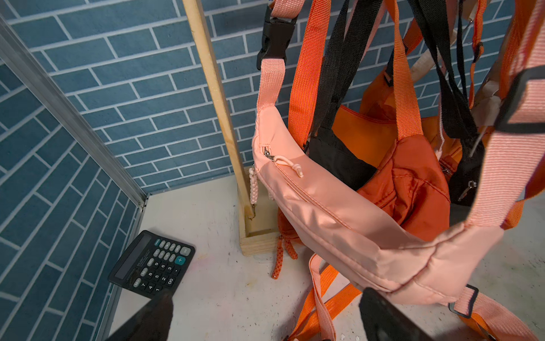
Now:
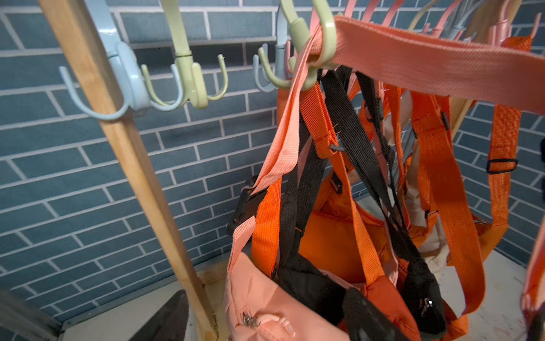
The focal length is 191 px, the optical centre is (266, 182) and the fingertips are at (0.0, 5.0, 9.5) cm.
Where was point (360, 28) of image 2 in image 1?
out of view
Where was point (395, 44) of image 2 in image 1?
out of view
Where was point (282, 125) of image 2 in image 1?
out of view
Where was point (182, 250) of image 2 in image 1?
[232, 126]
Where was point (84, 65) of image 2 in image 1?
out of view
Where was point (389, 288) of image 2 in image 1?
[424, 147]
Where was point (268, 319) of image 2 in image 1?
[285, 163]
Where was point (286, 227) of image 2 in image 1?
[323, 95]
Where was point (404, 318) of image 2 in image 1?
[434, 179]
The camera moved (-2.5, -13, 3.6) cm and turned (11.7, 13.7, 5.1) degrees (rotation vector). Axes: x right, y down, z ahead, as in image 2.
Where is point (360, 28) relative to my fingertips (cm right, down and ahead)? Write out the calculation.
Match in image 1: out of view, so can't triangulate
Depth by eye ≈ 12.3 cm
Right of the camera ≈ 6.1 cm
Down from the camera ≈ -9.3 cm
From the fingertips = (right, down, depth) - fingertips = (6.1, -9.3, 12.3) - (0.0, 5.0, 9.5) = (6.1, -14.3, 2.8) cm
If I closed now, would that point be between the fingertips? no
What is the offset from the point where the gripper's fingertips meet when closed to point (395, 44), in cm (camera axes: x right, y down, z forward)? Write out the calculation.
Match in image 1: out of view, so can't triangulate
Depth by eye ≈ 11.5 cm
Right of the camera ≈ 7.8 cm
Down from the camera ≈ -7.8 cm
From the fingertips = (right, down, depth) - fingertips = (7.8, -7.8, 11.5) - (0.0, 5.0, 9.5) = (7.8, -12.8, 2.0) cm
If I closed now, would that point be between the fingertips? no
